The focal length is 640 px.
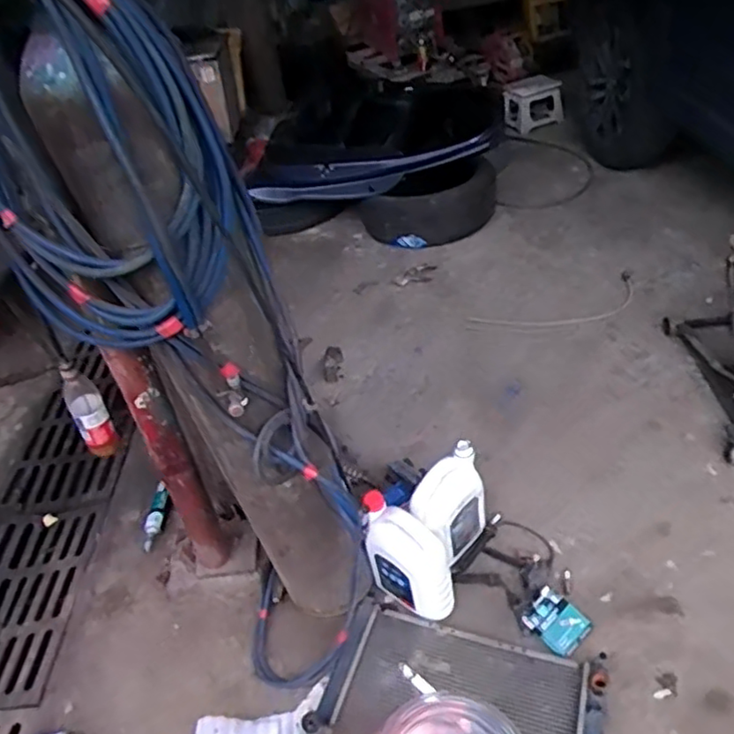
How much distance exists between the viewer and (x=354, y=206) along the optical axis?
9.250 feet

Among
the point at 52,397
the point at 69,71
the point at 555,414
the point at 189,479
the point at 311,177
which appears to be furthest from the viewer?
the point at 311,177

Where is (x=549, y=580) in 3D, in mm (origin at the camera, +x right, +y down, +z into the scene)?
(423, 497, 1490)

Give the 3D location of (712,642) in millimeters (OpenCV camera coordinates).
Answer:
(726, 579, 1348)

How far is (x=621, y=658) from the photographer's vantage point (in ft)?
4.454

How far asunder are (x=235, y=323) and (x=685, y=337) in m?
1.610

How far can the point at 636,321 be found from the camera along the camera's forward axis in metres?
2.171

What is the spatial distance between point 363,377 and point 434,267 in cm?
67.1

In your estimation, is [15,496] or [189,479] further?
[15,496]

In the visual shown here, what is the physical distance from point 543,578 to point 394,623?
14.21 inches

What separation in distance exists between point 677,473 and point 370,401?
91.6 cm

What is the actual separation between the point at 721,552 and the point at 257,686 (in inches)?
43.47

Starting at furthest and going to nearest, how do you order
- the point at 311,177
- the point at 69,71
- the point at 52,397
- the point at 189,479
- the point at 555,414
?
the point at 311,177 > the point at 52,397 > the point at 555,414 > the point at 189,479 > the point at 69,71

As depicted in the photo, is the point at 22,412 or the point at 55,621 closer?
the point at 55,621

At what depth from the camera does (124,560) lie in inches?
67.87

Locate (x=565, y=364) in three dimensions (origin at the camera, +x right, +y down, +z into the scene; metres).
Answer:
(0.650, -0.007, 2.095)

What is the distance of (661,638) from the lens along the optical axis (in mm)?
1377

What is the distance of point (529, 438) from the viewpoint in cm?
186.7

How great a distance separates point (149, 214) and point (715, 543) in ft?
4.675

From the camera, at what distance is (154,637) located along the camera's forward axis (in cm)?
157.1

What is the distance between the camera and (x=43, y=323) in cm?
234.1

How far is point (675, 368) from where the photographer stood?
1.990 metres

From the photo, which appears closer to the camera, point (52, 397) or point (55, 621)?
point (55, 621)
